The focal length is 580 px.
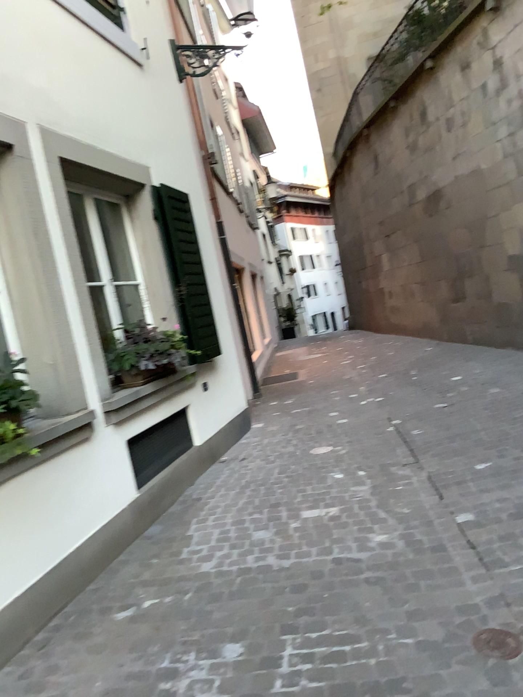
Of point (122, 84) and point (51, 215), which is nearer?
point (51, 215)

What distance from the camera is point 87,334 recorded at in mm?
3770

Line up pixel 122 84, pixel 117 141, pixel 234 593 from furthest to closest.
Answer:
pixel 122 84, pixel 117 141, pixel 234 593

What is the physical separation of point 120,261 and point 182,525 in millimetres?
2057

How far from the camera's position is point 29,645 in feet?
8.44

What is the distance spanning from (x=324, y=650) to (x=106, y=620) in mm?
1062

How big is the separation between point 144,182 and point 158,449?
7.28ft

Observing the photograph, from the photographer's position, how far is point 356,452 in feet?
15.4

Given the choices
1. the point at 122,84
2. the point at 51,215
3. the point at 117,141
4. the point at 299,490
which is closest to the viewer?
the point at 51,215

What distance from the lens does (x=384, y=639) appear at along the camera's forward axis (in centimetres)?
223

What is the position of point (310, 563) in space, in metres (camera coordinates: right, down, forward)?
(0.25, 1.13, 2.94)

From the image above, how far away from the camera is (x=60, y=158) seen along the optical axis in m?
3.69

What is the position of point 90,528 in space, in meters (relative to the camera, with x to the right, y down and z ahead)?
(-0.96, 1.06, 3.28)

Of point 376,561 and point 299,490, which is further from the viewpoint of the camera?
point 299,490

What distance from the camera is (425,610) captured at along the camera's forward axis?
2.39m

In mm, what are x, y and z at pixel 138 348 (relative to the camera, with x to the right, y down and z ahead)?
(-871, 55, 4168)

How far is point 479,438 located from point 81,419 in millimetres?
2901

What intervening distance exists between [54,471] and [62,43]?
9.32ft

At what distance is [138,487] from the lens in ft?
12.9

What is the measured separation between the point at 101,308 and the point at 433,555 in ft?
8.99

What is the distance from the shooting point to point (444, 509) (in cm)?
333

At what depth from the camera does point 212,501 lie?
13.3 ft

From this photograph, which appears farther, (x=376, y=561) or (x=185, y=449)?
(x=185, y=449)
